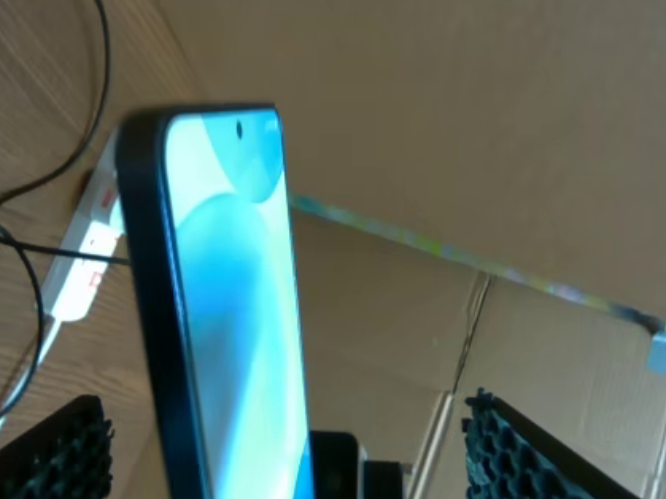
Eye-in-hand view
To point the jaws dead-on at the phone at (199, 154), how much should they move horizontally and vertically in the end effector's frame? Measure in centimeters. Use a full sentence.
To line the gripper up with the phone at (199, 154) in its own frame, it should move 1 cm to the left and 5 cm up.

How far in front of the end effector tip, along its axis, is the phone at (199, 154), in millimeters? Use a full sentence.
Along the tool axis, the phone at (199, 154) sits beyond the tool tip by 8 mm.

